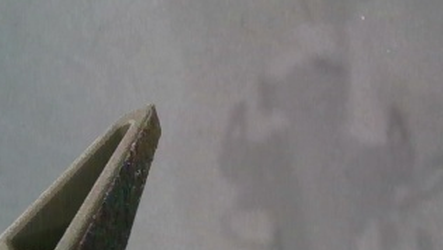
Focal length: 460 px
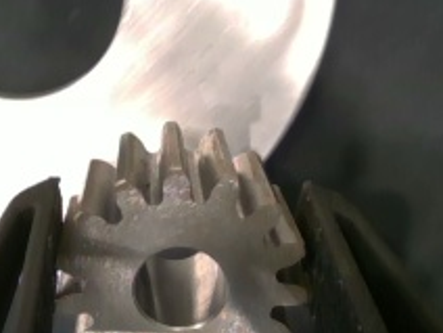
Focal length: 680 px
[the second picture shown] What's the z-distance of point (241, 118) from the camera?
Roughly 0.157m
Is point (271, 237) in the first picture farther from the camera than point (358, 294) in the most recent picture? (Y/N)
Y
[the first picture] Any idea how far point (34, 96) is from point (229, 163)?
Roughly 0.142m
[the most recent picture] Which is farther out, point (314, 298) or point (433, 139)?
Point (433, 139)
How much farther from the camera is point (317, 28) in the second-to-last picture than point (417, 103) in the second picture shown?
0.134m
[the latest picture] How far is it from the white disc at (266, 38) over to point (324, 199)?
Roughly 0.049m
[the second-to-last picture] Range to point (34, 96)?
Roughly 0.340m
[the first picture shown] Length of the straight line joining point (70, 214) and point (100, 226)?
Roughly 0.008m
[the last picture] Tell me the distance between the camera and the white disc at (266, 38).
Roughly 0.153m
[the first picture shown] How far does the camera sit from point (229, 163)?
Roughly 0.326m
